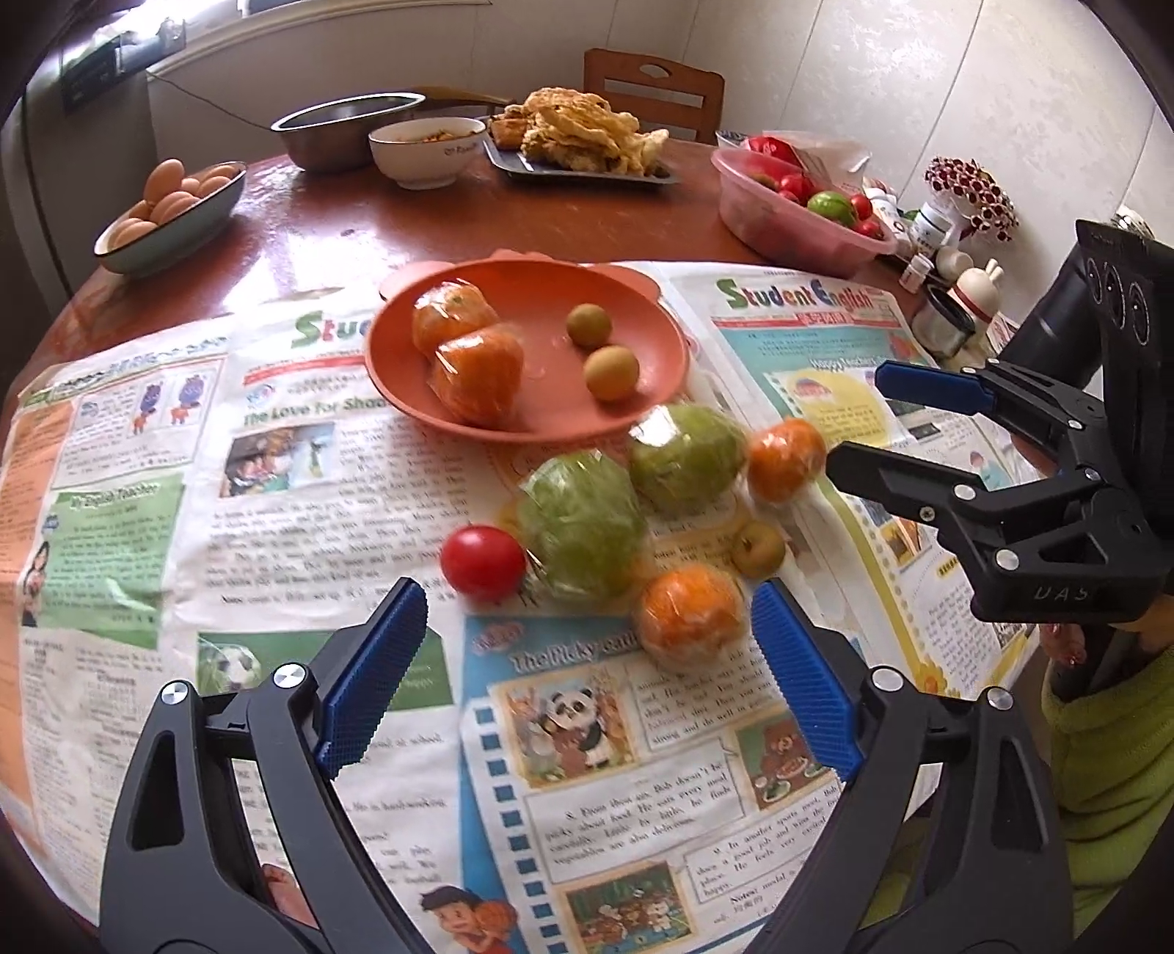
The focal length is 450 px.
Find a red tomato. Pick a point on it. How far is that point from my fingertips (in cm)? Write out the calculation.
Where the fingertips would meet: pixel (586, 587), depth: about 13.1 cm
Red tomato: pixel (483, 561), depth: about 14.4 cm
Ahead = object depth - fingertip depth = 14.4 - 13.1 = 1.3 cm
Right of the fingertips: about -3.4 cm
Down from the fingertips: about -0.5 cm
Total distance = sqrt(ahead^2 + right^2 + down^2) = sqrt(1.3^2 + (-3.4)^2 + (-0.5)^2) = 3.7 cm
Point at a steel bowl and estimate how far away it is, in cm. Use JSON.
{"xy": [323, 137], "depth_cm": 31.3}
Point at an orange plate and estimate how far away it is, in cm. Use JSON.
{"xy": [532, 293], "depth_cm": 24.9}
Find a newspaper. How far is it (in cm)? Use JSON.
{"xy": [213, 494], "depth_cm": 15.4}
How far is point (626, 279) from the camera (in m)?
0.252
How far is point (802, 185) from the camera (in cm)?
38.9
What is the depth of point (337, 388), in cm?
19.9
